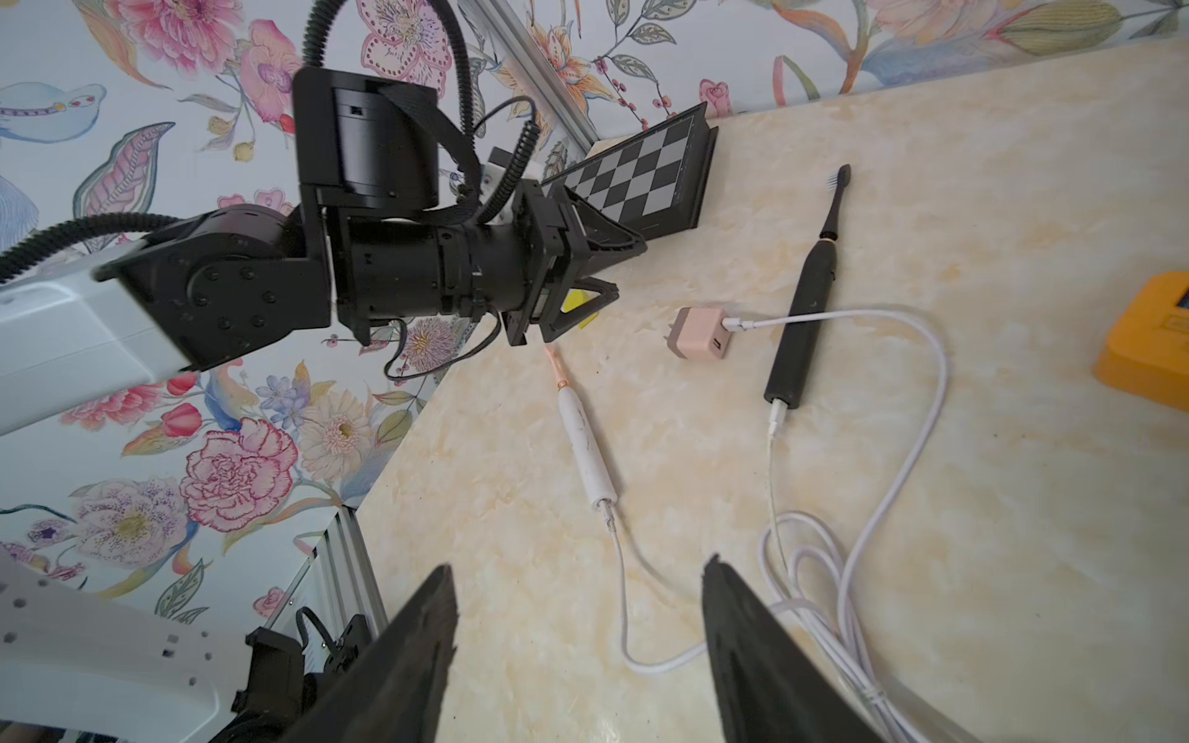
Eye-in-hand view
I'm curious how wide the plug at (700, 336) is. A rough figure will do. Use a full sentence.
From the image, the width of the plug at (700, 336) is estimated at 0.05 meters.
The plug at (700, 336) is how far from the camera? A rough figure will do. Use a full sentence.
As far as I can tell, the plug at (700, 336) is 0.36 meters from the camera.
